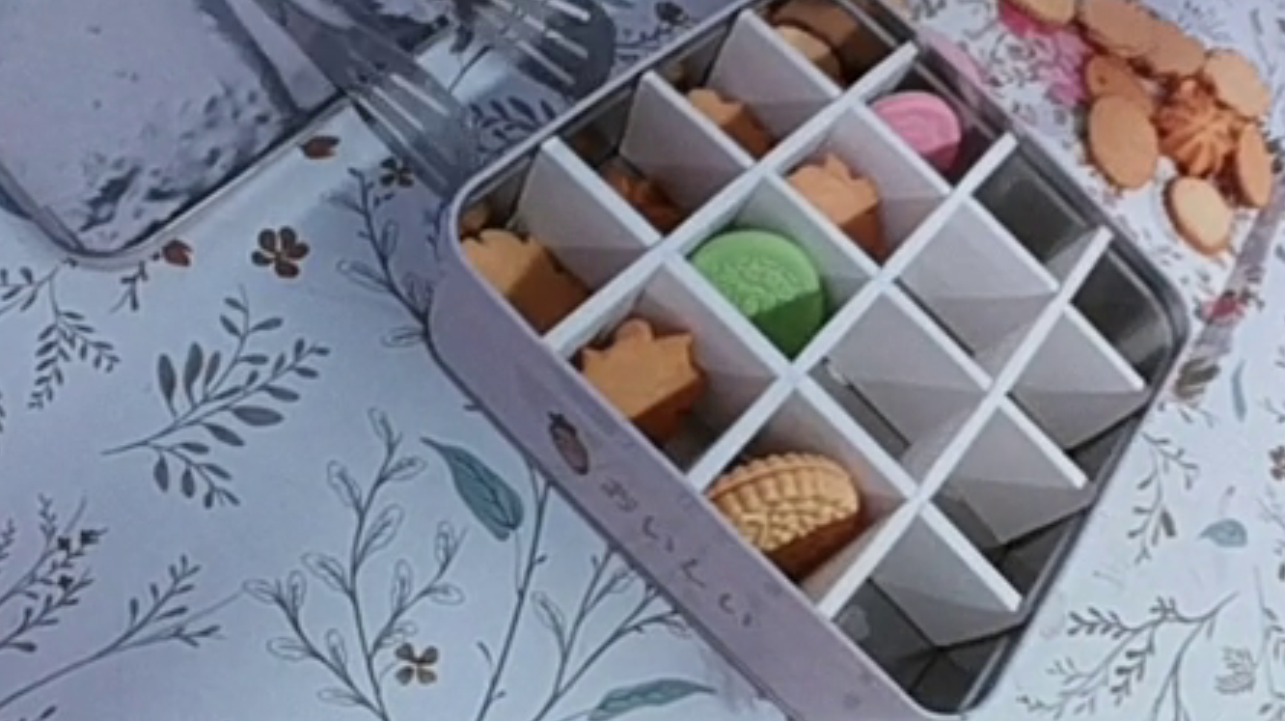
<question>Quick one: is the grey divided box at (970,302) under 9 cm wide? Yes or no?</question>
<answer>No</answer>
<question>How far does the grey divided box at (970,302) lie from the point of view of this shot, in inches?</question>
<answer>12 in</answer>
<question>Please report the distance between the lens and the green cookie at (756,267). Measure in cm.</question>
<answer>27 cm</answer>
